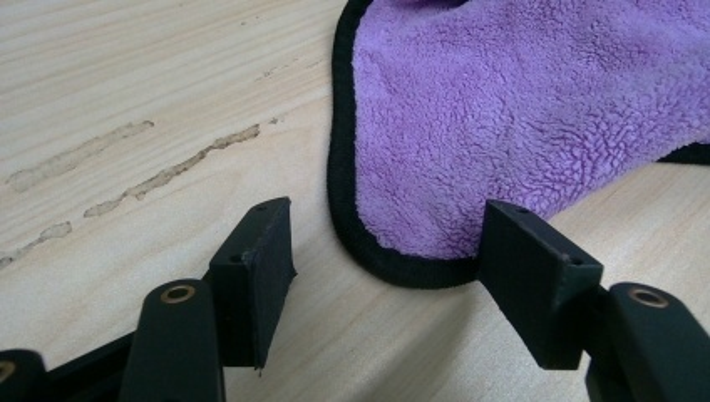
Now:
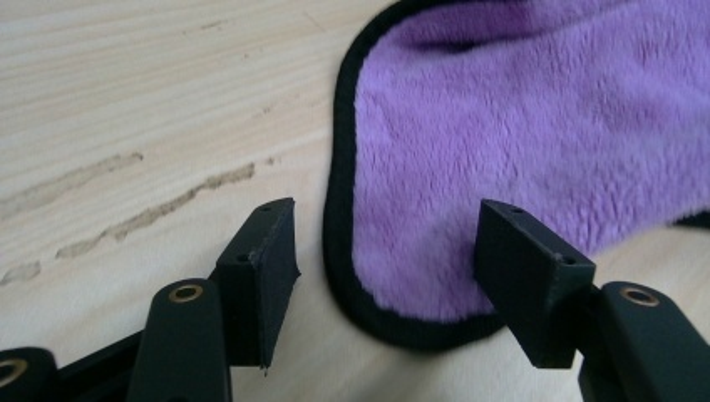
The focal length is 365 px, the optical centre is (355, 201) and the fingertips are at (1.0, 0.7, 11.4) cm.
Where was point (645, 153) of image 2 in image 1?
[637, 89]
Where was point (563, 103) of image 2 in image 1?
[557, 46]
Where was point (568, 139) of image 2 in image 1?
[562, 81]
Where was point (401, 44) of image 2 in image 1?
[396, 3]
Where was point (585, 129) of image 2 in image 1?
[579, 70]
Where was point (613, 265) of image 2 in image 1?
[608, 200]
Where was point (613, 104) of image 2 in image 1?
[606, 44]
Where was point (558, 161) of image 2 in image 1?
[552, 104]
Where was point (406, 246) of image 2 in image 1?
[408, 192]
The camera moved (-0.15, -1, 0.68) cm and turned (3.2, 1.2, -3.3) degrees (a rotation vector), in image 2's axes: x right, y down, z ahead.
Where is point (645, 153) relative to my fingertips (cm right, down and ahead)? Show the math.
In image 1: (637, 89)
Lens distortion: small
Without the rotation = (637, 89) rotated by (-3.2, -1.2, 3.3) degrees = (626, 128)
Parallax in y = 128 - 153 = -25 px
Pixels from centre = 128 - 201 = -73 px
Depth = (focal length * move down - pixels from centre * move ahead) / parallax = (365 * (-1) - (-73) * 0.68) / (-25) = (-365 - (-49.64)) / (-25) = -315.36 / (-25) = 12.6 cm
Right of the camera: about 10.2 cm
Down from the camera: about -1.7 cm
Offset = (right, down, depth) - fingertips = (10.2, -1.7, 12.6) - (1.0, 0.7, 11.4) = (9.2, -2.4, 1.2) cm
Between the fingers? no
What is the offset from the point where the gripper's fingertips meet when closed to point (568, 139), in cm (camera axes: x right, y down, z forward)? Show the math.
In image 1: (562, 81)
Lens distortion: small
Without the rotation = (562, 81) rotated by (-3.2, -1.2, 3.3) degrees = (555, 116)
Parallax in y = 116 - 139 = -23 px
Pixels from centre = 116 - 201 = -85 px
Depth = (focal length * move down - pixels from centre * move ahead) / parallax = (365 * (-1) - (-85) * 0.68) / (-23) = (-365 - (-57.8)) / (-23) = -307.2 / (-23) = 13.4 cm
Right of the camera = (x - centre x) * depth / focal length = (568 - 355) * 13.4 / 365 = 7.8 cm
Down from the camera = (y - centre y) * depth / focal length = (139 - 201) * 13.4 / 365 = -2.3 cm
Offset = (right, down, depth) - fingertips = (7.8, -2.3, 13.4) - (1.0, 0.7, 11.4) = (6.8, -3.0, 2.0) cm
Between the fingers? no
